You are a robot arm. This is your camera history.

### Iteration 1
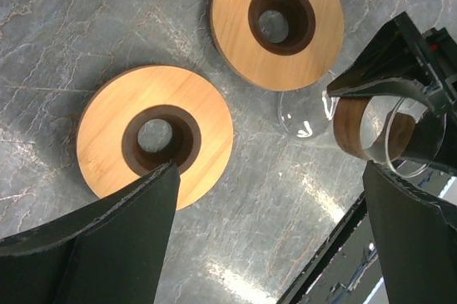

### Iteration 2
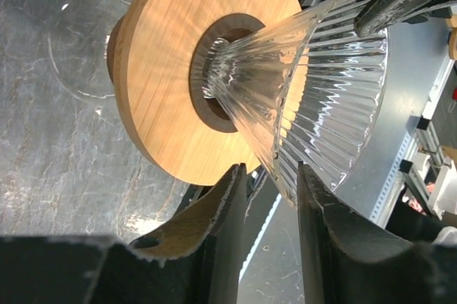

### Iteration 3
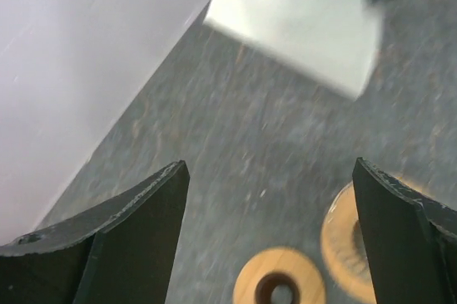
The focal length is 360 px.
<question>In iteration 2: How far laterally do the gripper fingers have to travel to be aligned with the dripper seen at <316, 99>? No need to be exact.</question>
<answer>26 millimetres right</answer>
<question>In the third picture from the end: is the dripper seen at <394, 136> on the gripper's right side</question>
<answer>Yes</answer>
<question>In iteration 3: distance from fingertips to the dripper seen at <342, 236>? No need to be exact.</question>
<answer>237 millimetres</answer>
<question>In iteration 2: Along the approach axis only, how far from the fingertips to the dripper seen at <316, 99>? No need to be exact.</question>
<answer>58 millimetres</answer>
